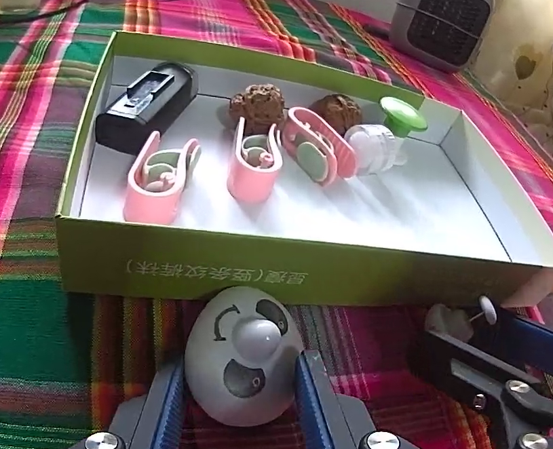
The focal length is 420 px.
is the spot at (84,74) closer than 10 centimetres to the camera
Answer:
No.
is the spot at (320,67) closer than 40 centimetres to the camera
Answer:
Yes.
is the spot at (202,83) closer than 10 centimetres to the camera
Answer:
No.
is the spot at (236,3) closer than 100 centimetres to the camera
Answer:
Yes.
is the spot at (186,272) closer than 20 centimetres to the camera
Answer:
Yes.
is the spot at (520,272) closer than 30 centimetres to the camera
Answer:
Yes.
